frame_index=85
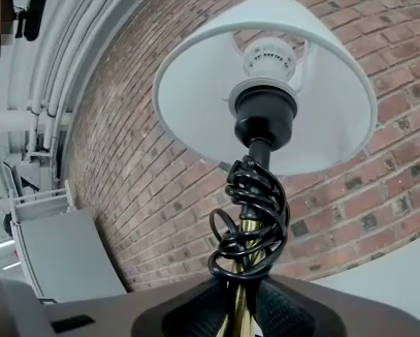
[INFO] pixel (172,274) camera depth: 64.1 cm
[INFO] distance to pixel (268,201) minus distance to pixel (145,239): -62.9 cm
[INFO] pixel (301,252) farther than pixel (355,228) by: 7.6 cm
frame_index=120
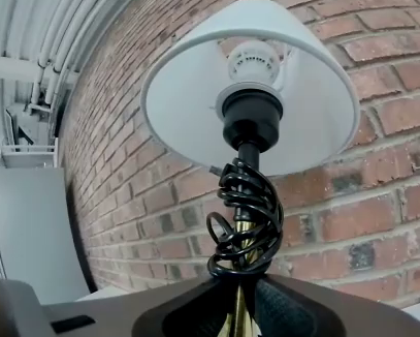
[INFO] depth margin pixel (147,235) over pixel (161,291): 32.4 cm
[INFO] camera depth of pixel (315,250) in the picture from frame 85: 31.8 cm
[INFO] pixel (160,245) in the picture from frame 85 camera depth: 66.4 cm
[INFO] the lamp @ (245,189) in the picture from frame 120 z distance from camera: 10.1 cm
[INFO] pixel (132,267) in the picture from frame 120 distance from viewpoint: 45.1 cm
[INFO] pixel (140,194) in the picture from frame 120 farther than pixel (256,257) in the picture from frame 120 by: 32.1 cm
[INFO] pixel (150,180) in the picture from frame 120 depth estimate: 38.4 cm
